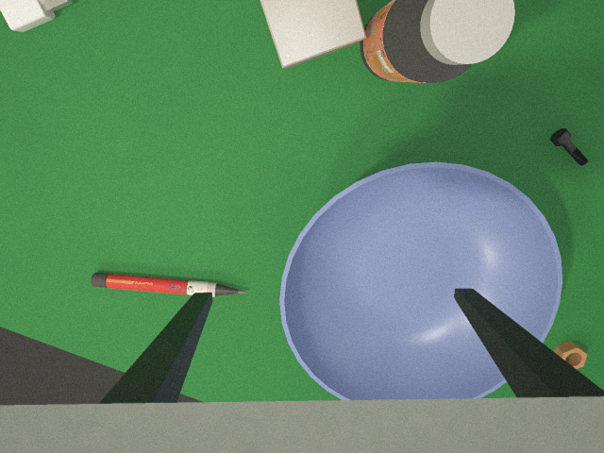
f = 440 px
Prompt: Is the bottle at (434, 38) more in the foreground than the plug at (29, 12)? Answer in JSON.
Response: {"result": true}

Prompt: Which is the far one, the cube at (311, 27) or the pen at (159, 284)? Answer in JSON.
Response: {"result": "pen"}

Prompt: In this picture, how far from the camera is the nut at (575, 358), in mm? Answer in JSON.
Response: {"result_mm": 353}

Prompt: Depth estimate for the surface at (90, 153), please. [mm] Answer in JSON.
Response: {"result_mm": 299}

Prompt: What's the camera's distance to the surface at (391, 295), in mm? Answer in JSON.
Response: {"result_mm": 333}

